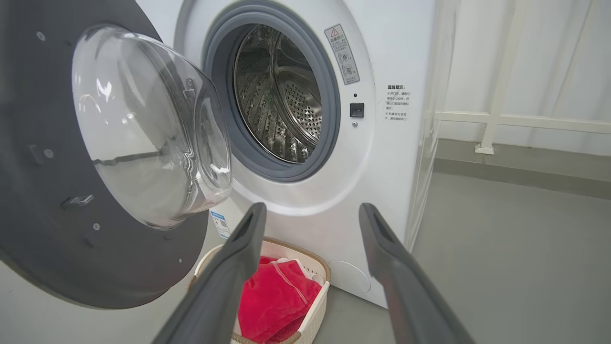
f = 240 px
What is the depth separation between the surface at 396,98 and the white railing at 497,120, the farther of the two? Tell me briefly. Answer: Something like 0.538 m.
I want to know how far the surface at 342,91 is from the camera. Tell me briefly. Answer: The depth is 0.349 m.
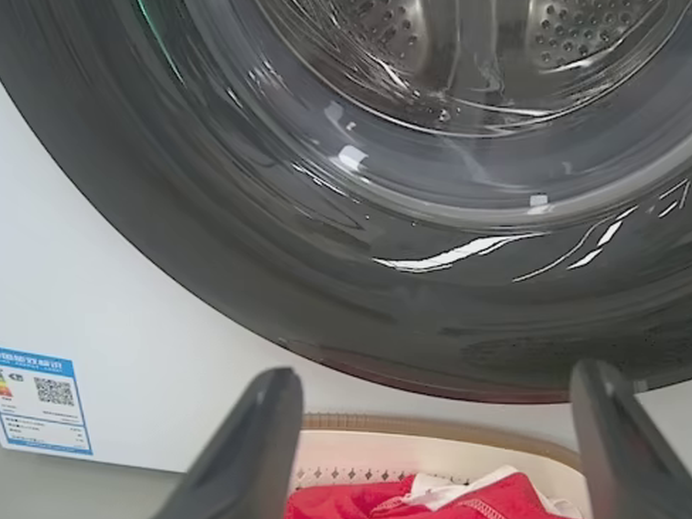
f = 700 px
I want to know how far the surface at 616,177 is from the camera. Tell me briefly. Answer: The depth is 0.354 m.
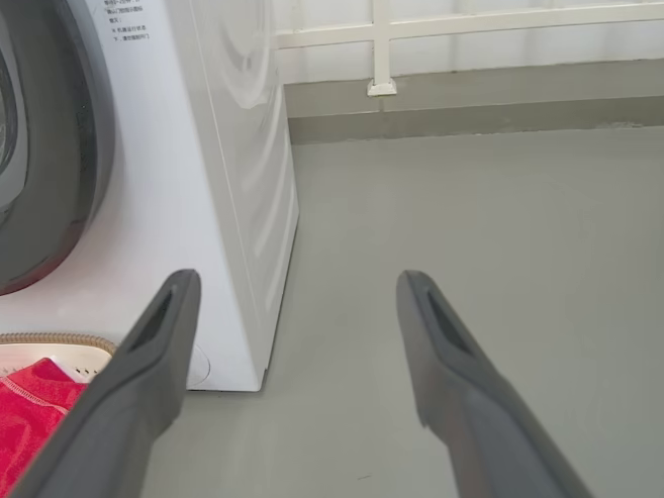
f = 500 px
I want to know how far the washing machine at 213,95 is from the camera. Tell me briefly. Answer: The depth is 0.423 m.
